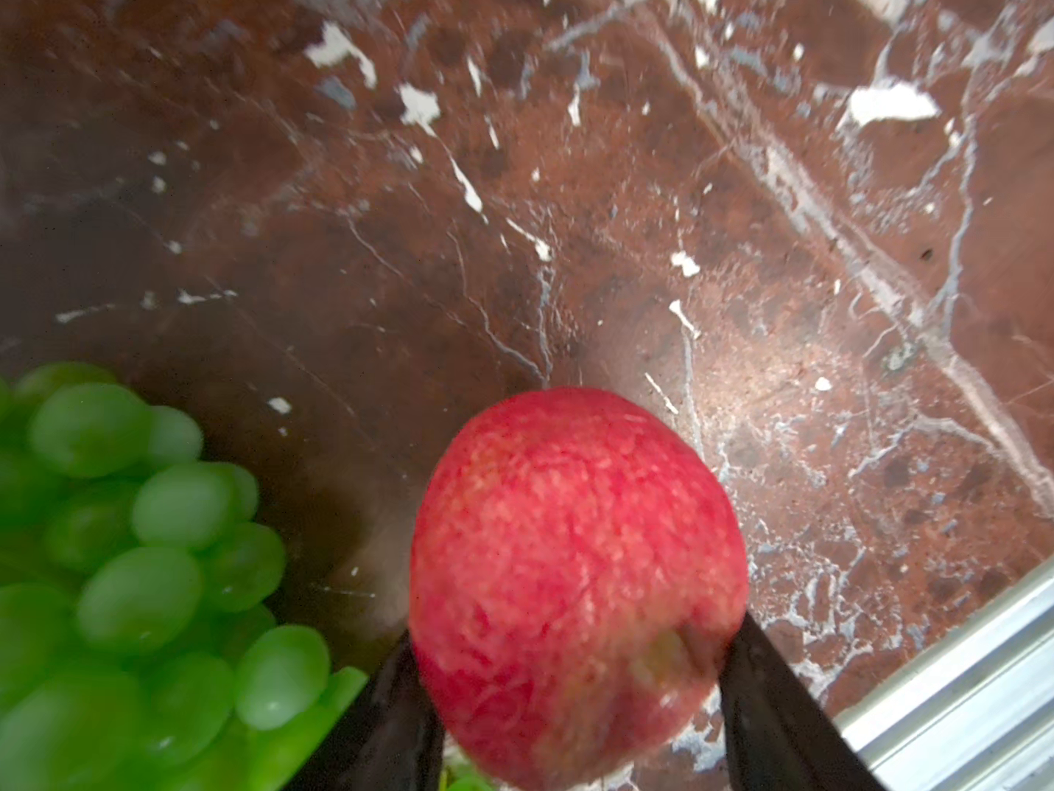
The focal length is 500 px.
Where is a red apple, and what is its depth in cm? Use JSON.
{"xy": [580, 568], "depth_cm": 6.7}
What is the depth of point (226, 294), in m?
0.130
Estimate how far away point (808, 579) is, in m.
0.159
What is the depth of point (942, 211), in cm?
15.0
